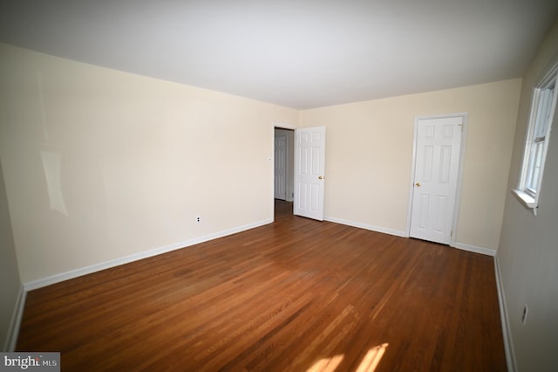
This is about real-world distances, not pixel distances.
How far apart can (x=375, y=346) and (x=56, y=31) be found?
12.2 ft

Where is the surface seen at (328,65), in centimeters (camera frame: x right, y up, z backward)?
(57, 140, -266)

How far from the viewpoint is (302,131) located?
5352 mm

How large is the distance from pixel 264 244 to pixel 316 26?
9.97 feet

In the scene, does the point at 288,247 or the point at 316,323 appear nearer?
the point at 316,323

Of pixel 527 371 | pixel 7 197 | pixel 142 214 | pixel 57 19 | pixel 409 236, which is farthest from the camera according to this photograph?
pixel 409 236

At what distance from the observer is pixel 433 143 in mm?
3801

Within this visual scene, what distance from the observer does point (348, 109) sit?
470 centimetres

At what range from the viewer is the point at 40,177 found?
248cm

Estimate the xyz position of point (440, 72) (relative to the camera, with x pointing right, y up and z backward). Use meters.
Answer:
(2.00, 1.41, -2.85)

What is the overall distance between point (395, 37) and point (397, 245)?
3.04m

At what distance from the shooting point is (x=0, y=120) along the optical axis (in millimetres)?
2227

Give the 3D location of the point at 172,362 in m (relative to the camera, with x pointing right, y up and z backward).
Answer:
(-0.76, -1.25, -1.63)

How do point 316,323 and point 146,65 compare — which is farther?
point 146,65

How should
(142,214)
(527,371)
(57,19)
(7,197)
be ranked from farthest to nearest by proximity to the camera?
1. (142,214)
2. (7,197)
3. (57,19)
4. (527,371)

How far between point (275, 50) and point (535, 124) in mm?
2735

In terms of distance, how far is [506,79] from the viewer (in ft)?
10.3

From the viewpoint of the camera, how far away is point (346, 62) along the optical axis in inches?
101

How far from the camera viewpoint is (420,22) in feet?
5.87

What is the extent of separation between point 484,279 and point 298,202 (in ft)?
11.7

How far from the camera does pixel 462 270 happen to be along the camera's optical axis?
2990mm

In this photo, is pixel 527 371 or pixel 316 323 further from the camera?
pixel 316 323

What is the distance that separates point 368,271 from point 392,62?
2501 mm
